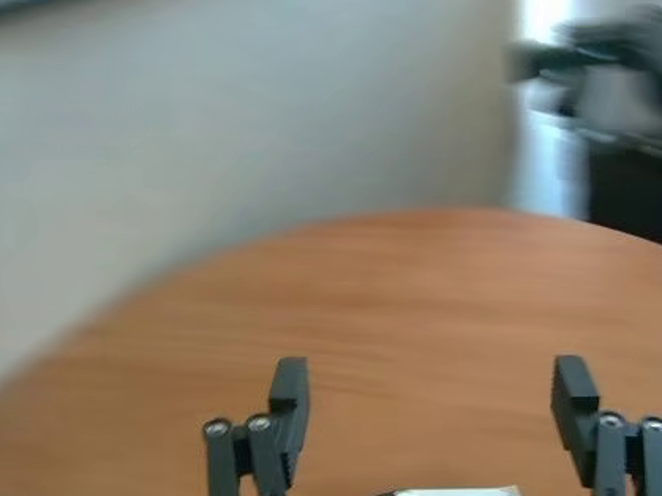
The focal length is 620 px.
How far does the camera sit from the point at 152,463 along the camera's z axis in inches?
15.41

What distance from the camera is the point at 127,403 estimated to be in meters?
0.440

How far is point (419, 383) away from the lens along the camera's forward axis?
40.0 cm

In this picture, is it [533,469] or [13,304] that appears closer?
[533,469]

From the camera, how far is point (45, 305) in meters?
0.509

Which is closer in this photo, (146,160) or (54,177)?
(54,177)

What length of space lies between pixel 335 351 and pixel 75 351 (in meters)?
0.208

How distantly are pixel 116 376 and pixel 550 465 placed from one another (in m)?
0.305

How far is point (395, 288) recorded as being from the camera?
0.486 m

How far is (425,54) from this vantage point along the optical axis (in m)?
0.914

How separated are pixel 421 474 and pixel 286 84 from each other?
1.525 ft

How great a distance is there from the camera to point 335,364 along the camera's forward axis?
0.430 m

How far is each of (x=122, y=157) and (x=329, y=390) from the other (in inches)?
10.79

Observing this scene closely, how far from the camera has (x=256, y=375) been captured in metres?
0.438

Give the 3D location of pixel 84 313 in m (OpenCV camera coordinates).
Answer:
(-0.203, 0.054, 0.538)

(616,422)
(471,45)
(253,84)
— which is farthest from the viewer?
(471,45)

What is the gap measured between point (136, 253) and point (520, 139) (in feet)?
3.279

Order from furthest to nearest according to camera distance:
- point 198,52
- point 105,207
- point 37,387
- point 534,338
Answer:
point 198,52 > point 105,207 > point 37,387 > point 534,338

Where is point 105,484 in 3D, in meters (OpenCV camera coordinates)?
(-0.132, 0.139, 0.387)

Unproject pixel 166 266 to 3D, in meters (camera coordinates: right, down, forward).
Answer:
(-0.152, 0.016, 0.598)

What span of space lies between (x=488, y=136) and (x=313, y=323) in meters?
0.828

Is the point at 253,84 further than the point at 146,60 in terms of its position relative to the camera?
Yes

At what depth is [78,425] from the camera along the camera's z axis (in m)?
0.432
